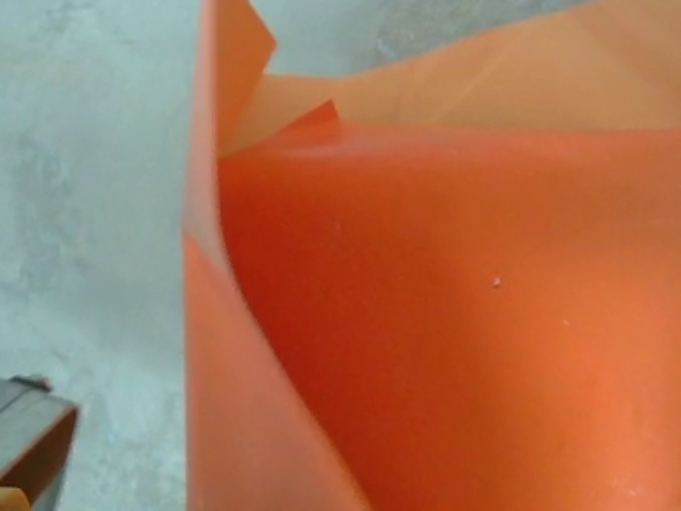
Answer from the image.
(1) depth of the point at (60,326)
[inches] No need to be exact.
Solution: It's roughly 17 inches from the lens.
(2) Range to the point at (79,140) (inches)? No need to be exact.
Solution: 17 inches, roughly.
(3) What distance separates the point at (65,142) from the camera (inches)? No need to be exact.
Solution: Approximately 18 inches.
